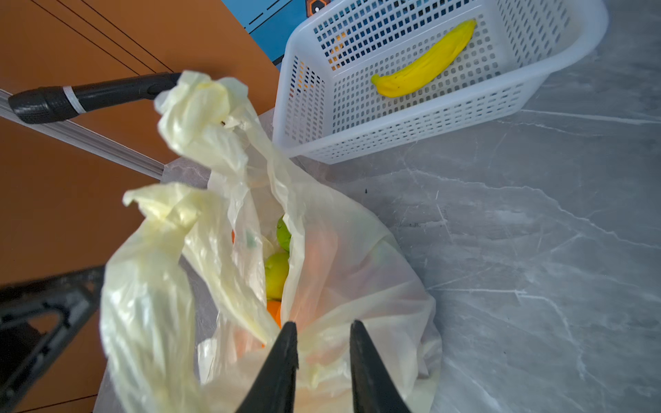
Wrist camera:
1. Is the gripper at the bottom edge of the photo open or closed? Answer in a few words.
Open, with a gap
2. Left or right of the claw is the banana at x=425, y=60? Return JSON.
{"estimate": "right"}
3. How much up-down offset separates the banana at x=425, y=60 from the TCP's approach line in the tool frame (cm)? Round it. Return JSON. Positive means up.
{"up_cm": 11}
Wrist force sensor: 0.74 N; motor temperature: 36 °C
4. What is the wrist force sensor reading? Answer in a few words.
0.74 N
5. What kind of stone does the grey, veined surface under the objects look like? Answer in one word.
Marble
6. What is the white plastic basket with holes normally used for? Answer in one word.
Storage
